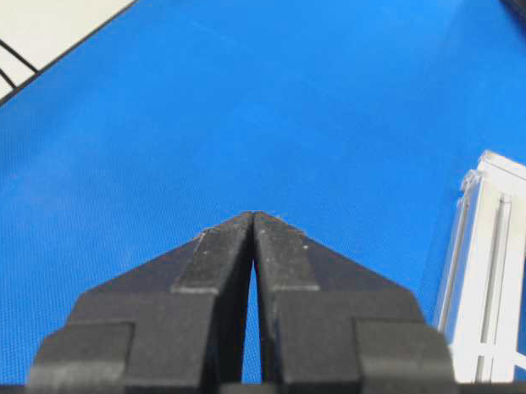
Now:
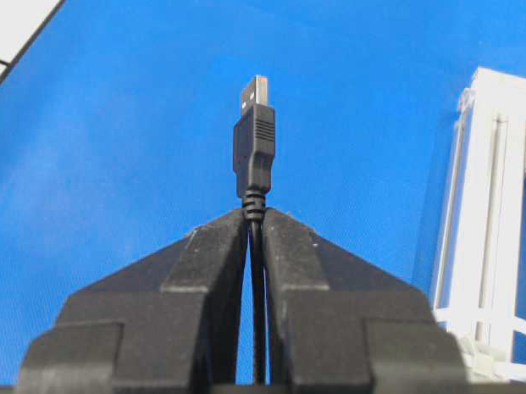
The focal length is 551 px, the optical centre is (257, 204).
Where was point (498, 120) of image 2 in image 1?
[501, 201]
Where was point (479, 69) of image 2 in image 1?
[487, 152]
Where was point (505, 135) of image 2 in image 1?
[508, 216]
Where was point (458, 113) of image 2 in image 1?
[462, 191]
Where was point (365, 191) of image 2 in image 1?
[368, 248]
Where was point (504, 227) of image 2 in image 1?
[504, 298]
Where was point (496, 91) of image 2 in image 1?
[502, 175]
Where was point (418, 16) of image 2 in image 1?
[431, 103]
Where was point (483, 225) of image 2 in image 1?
[483, 293]
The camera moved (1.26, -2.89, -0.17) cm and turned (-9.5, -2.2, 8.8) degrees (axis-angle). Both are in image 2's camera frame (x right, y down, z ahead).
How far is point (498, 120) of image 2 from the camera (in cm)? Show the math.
In image 1: (501, 201)
Lens distortion: small
With the camera's turn undone = (501, 201) rotated by (9.5, 2.2, -8.8) degrees = (521, 67)
Shift in y = 67 - 120 = -53 px
Pixels from centre = 67 - 204 = -137 px
Depth = (focal length · move down - pixels from centre · move ahead) / shift = (551 · (-2.89) - (-137) · (-0.17)) / (-53) = (-1592.39 - 23.29) / (-53) = -1615.68 / (-53) = 30.5 cm
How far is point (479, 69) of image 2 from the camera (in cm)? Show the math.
In image 1: (487, 152)
Lens distortion: small
With the camera's turn undone = (487, 152) rotated by (9.5, 2.2, -8.8) degrees = (503, 17)
Shift in y = 17 - 69 = -52 px
Pixels from centre = 17 - 204 = -187 px
Depth = (focal length · move down - pixels from centre · move ahead) / shift = (551 · (-2.89) - (-187) · (-0.17)) / (-52) = (-1592.39 - 31.79) / (-52) = -1624.18 / (-52) = 31.2 cm
